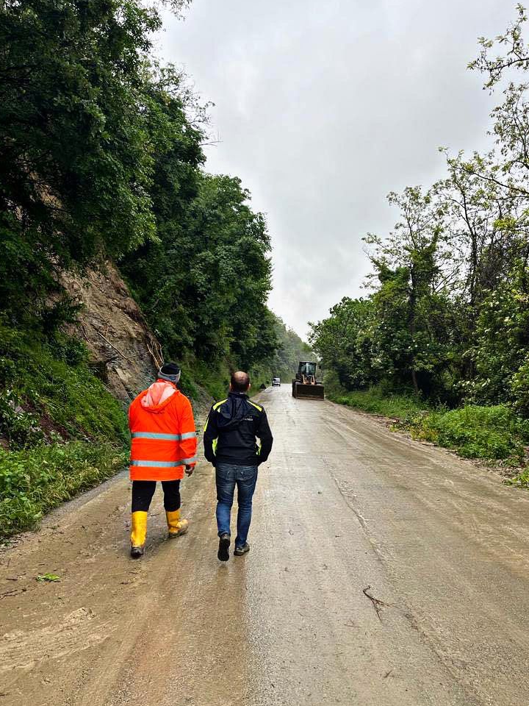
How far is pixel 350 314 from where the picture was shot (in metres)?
42.6

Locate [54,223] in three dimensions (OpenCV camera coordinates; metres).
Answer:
(-4.39, -2.70, 8.94)

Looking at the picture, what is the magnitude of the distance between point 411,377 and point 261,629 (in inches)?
906

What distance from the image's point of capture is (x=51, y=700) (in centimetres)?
229

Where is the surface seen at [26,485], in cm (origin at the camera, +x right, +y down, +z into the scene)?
(-292, 161, 525)

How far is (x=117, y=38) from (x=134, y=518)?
8.23 m

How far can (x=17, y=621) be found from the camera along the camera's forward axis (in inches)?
120

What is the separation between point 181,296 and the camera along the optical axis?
20039 millimetres

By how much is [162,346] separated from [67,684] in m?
15.8

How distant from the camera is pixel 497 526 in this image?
5.34m

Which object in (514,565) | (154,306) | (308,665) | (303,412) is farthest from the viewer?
(303,412)

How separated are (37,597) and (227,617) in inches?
60.0

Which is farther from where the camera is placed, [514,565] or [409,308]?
[409,308]

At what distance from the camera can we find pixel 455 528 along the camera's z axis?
5.19 meters

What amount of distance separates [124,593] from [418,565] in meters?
2.68

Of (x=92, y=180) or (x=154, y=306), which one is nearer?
(x=92, y=180)

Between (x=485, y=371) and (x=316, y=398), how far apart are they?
22.5m

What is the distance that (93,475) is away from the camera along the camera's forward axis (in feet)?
22.1

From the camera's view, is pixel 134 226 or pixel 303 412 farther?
pixel 303 412

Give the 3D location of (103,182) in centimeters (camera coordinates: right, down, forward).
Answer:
(-288, -306, 766)

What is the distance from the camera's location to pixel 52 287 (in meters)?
9.93

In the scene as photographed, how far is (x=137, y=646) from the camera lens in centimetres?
275

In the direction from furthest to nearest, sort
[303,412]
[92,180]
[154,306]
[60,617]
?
[303,412]
[154,306]
[92,180]
[60,617]
